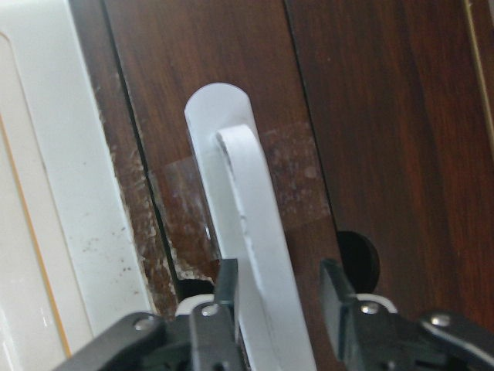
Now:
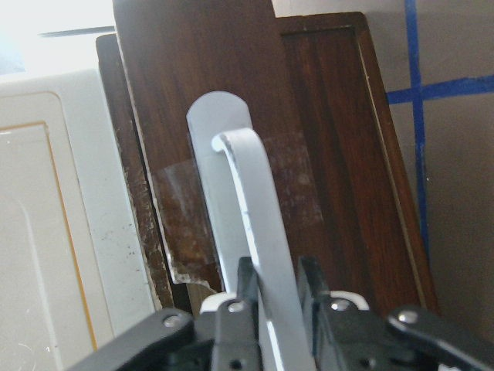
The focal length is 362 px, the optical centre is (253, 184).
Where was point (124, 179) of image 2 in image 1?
[111, 164]
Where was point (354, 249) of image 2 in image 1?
[440, 257]
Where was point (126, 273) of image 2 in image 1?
[120, 298]
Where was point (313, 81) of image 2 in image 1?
[389, 11]
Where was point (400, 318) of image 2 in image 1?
on the gripper
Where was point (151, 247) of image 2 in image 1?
[154, 263]
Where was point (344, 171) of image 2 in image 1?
[430, 146]
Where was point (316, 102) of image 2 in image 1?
[392, 43]
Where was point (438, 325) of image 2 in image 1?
on the gripper
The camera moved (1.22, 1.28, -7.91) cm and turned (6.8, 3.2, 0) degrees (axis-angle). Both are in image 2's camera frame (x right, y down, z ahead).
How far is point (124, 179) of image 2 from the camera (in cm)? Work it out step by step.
Match in image 1: (111, 164)
Lens distortion: small
With the camera's turn undone = (111, 164) rotated by (-6.8, -3.2, 0) degrees = (87, 207)
Disparity in x = 87 - 124 = -37 px
Pixels from centre = 87 - 253 = -166 px
Depth = (focal length * move right - pixels from centre * move ahead) / disparity = (362 * 1.22 - (-166) * (-7.91)) / (-37) = (441.64 - 1313.06) / (-37) = -871.42 / (-37) = 23.6 cm
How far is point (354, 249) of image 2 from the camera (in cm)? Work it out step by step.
Match in image 1: (440, 257)
Lens distortion: small
With the camera's turn undone = (440, 257) rotated by (-6.8, -3.2, 0) degrees = (420, 300)
Disparity in x = 420 - 354 = 66 px
Pixels from centre = 420 - 253 = 167 px
Depth = (focal length * move right - pixels from centre * move ahead) / disparity = (362 * 1.22 - 167 * (-7.91)) / 66 = (441.64 - (-1320.97)) / 66 = 1762.61 / 66 = 26.7 cm
